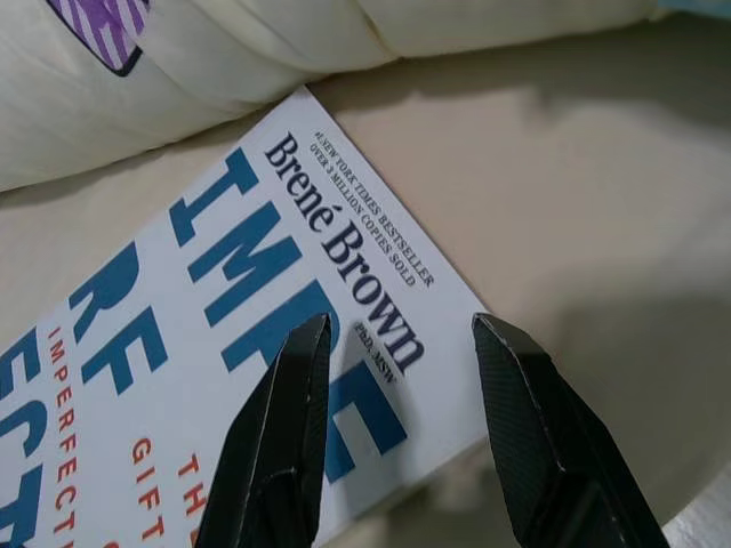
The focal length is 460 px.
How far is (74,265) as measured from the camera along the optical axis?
22.2 centimetres

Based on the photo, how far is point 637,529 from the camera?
2.44 inches

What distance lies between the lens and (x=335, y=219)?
0.159 m

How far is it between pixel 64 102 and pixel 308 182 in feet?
0.379

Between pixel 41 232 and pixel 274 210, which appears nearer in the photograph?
pixel 274 210

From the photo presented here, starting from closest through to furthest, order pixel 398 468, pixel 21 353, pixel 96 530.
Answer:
pixel 398 468, pixel 96 530, pixel 21 353

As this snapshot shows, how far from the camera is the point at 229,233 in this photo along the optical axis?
182 mm

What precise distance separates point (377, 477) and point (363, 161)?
0.335 ft

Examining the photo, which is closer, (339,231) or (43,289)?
(339,231)

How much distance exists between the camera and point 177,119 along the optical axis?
0.198 meters

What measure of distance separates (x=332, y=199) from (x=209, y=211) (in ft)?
0.199

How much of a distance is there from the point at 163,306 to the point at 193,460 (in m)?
0.063

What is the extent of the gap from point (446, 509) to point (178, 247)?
5.62 inches

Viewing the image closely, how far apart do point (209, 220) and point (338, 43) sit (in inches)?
3.40

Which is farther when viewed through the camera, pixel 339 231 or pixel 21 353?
pixel 21 353

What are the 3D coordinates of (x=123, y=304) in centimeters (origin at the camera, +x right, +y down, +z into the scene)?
(-10.0, 1.4, 19.3)

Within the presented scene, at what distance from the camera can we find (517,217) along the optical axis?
0.133 meters

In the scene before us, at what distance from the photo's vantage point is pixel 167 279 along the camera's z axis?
7.37 inches

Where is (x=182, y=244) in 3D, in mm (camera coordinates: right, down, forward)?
(-76, -11, 192)

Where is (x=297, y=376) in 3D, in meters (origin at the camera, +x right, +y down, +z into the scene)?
(-0.012, 0.019, 0.085)

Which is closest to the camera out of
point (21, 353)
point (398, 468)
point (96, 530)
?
point (398, 468)

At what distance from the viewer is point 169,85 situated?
0.178 meters

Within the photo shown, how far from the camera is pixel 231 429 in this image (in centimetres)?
7.7
